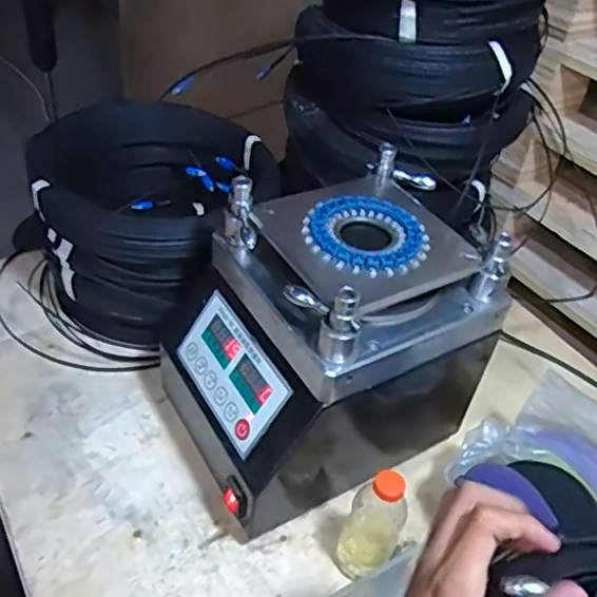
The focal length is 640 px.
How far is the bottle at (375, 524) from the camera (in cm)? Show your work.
Edge pixels: (394, 470), (352, 579)
True size ≈ 10.9 cm
Size in the image = sqrt((394 - 352)^2 + (579 - 470)^2) = 117 px
Depth = focal length * true size / size in the image = 640 * 10.9 / 117 = 59.6 cm
